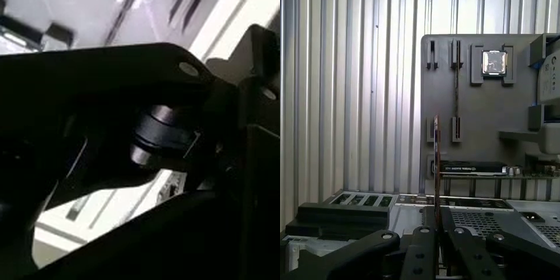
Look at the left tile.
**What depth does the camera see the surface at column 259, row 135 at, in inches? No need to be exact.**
4 in

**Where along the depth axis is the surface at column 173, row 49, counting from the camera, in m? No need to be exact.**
0.12 m

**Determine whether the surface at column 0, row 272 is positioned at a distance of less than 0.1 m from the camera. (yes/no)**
yes

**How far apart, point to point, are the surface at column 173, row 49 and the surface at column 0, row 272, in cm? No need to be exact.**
6 cm

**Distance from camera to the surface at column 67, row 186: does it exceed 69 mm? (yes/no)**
yes

